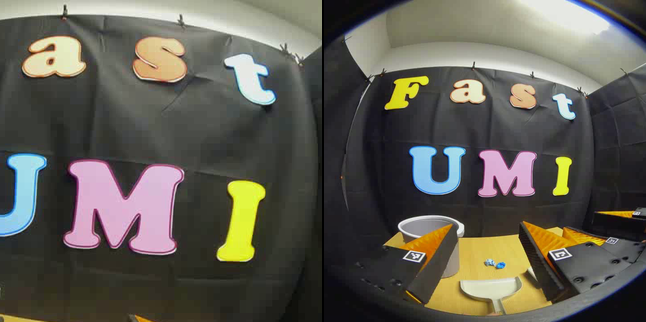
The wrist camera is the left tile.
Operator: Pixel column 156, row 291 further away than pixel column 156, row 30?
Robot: No.
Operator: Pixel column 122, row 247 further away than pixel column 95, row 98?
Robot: No.
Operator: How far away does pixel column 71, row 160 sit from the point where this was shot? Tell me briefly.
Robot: I'd estimate 74.3 cm.
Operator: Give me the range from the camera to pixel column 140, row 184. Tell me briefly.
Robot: About 76.8 cm.
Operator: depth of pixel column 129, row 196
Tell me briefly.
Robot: I'd estimate 75.0 cm.
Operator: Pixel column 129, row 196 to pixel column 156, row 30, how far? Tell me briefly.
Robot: The distance is about 83.1 cm.
